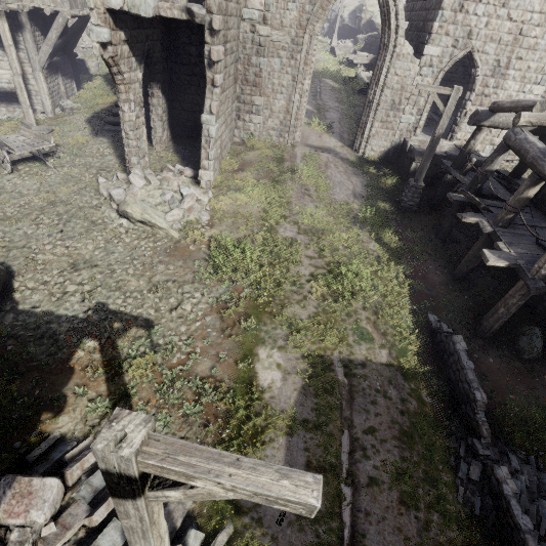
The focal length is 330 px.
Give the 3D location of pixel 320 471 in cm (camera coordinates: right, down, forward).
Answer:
(91, 385, 652)

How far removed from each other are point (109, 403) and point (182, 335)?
2.16m

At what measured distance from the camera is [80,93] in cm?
2246

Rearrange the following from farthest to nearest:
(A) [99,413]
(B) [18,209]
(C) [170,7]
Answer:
(B) [18,209] → (C) [170,7] → (A) [99,413]

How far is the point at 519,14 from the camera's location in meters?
13.7

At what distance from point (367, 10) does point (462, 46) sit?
110 feet

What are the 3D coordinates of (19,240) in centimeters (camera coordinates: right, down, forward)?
(-810, -106, 1035)

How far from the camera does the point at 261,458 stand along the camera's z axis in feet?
21.5

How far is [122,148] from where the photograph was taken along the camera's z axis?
15.8m

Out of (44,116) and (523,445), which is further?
(44,116)

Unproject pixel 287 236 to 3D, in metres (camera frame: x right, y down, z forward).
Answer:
(0.50, -1.35, 11.77)

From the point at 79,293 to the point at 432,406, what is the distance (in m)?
9.52

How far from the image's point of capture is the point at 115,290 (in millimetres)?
9219

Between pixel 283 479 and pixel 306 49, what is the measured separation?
1718 cm

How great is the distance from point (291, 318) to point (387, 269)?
13.9ft

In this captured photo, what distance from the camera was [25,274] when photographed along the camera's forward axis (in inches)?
367

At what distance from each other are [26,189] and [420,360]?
49.7 feet

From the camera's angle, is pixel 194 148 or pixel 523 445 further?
pixel 194 148

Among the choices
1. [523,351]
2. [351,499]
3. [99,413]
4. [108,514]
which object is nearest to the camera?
[108,514]

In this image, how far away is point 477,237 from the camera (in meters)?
13.3

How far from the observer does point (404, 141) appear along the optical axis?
16671 mm

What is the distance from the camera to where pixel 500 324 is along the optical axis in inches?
362

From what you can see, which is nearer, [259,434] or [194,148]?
[259,434]
